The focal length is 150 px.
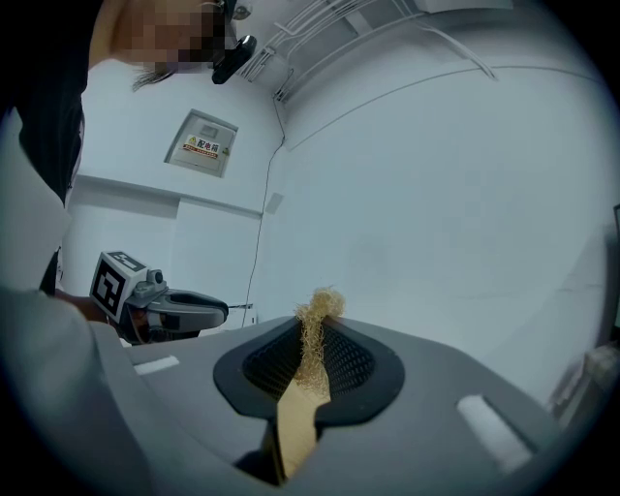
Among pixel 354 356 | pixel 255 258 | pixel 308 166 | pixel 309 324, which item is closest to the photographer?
pixel 354 356

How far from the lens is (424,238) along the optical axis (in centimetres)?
50.1

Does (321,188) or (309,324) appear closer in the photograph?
(309,324)

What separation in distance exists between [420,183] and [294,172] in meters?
0.951

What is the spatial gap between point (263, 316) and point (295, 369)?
132.5 cm

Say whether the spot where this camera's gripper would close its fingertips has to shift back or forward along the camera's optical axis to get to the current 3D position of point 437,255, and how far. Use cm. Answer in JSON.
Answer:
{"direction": "forward", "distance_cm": 35.6}

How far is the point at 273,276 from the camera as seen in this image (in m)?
1.188

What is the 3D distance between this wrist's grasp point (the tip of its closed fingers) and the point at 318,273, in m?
0.764

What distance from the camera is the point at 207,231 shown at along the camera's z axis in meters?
0.954

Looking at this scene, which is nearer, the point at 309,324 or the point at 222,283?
the point at 309,324

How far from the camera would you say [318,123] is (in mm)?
1021

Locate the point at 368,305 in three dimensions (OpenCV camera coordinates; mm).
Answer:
(271, 289, 632)

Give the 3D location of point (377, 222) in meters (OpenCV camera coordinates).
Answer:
(0.312, -0.102, 0.651)

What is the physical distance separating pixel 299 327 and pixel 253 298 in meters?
1.245

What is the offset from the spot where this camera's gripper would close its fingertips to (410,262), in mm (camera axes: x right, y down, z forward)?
(416, 21, 428)

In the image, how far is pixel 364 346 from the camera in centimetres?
6.3

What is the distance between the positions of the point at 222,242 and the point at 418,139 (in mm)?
1380

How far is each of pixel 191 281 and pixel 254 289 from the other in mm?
502

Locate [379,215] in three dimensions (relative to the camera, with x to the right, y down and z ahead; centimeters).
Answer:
(32.2, -13.4, 64.7)

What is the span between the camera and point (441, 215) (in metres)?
0.458

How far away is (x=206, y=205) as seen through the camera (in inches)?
37.30

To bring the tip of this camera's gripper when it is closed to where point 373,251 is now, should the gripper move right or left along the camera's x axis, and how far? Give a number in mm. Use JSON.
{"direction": "right", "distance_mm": 298}

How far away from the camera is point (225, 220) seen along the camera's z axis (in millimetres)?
1042

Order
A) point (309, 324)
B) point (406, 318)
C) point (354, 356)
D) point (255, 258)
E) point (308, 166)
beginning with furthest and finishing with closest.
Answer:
point (255, 258) > point (308, 166) > point (406, 318) > point (309, 324) > point (354, 356)

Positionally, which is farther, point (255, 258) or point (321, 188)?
point (255, 258)

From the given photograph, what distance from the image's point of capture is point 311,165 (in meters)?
1.017

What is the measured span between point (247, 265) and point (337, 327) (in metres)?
1.202
